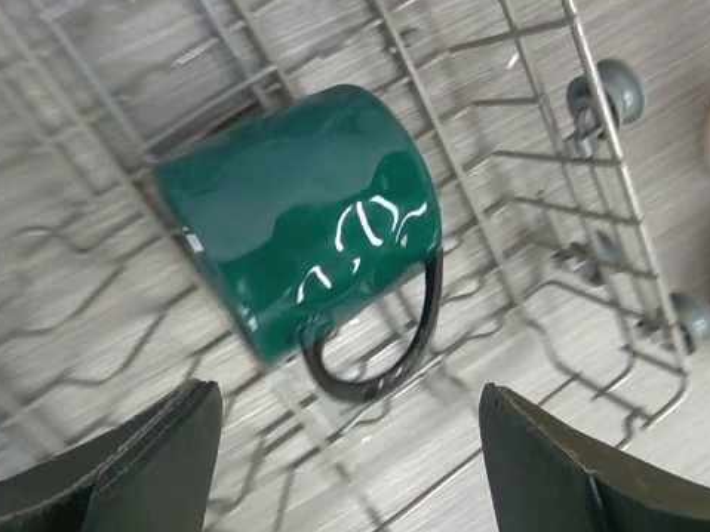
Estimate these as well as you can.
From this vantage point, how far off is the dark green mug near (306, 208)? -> Somewhere near 193 mm.
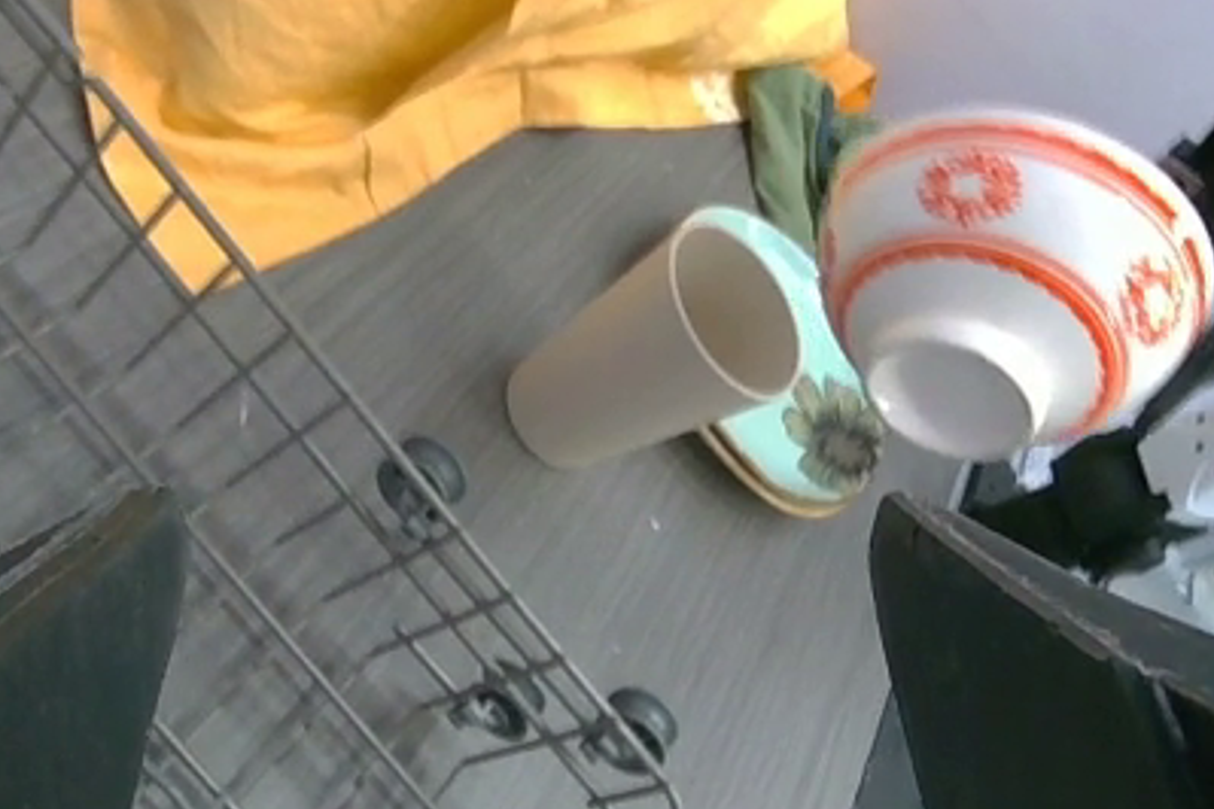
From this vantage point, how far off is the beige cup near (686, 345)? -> Somewhere near 500 mm.
